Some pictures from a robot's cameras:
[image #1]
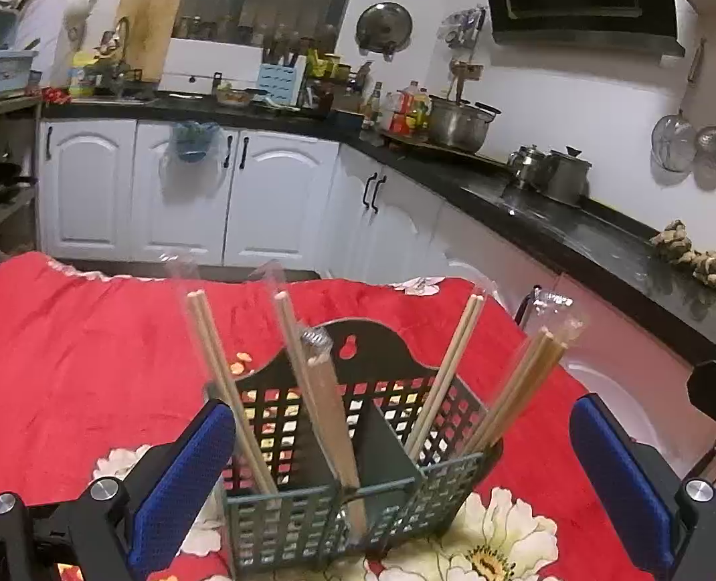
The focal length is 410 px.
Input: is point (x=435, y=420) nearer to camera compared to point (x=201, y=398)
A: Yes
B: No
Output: A
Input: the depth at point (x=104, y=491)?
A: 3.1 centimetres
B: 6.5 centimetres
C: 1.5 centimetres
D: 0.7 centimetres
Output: B
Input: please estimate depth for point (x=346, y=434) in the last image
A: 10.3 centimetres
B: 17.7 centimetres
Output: B
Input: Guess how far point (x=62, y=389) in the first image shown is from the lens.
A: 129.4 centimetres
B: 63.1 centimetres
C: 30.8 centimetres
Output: C
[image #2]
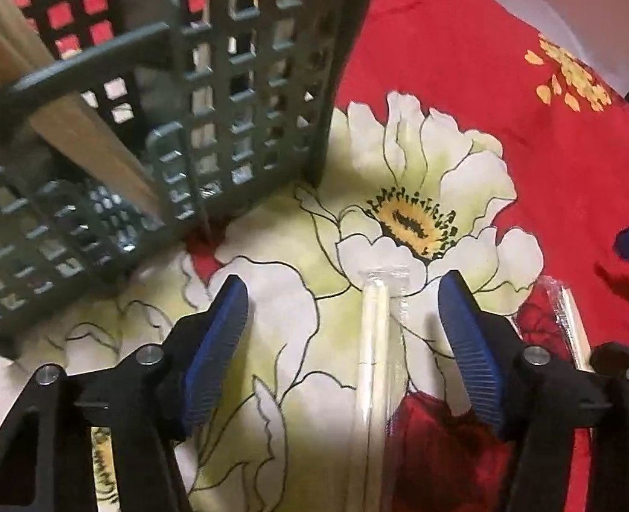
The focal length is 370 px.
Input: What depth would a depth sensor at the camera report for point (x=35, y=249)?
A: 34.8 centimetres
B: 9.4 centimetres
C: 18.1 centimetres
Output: B
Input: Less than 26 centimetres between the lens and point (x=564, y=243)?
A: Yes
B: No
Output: A
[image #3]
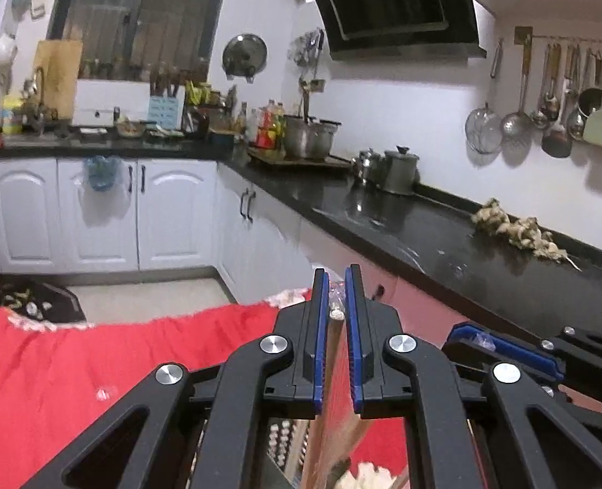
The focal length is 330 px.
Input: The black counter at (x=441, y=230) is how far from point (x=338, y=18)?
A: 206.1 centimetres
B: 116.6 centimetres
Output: B
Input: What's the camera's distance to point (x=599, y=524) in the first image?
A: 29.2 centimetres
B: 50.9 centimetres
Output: A
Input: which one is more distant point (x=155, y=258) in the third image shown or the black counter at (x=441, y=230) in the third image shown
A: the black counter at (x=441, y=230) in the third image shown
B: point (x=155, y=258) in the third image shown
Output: B
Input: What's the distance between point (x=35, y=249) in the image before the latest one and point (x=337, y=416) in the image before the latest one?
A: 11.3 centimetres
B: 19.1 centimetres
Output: A
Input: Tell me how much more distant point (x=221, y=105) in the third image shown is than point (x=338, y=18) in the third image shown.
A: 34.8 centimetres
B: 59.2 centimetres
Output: B
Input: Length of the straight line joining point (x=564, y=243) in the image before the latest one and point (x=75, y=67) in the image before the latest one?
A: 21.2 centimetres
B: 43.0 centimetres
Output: A
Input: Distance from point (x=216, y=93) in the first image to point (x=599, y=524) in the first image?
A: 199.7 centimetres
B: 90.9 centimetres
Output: A
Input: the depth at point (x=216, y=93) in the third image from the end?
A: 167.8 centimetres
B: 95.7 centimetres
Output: A
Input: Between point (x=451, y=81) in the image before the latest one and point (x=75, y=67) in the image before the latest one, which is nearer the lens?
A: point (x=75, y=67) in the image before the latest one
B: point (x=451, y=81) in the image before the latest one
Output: A
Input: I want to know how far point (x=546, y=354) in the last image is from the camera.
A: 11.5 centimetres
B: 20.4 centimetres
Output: A
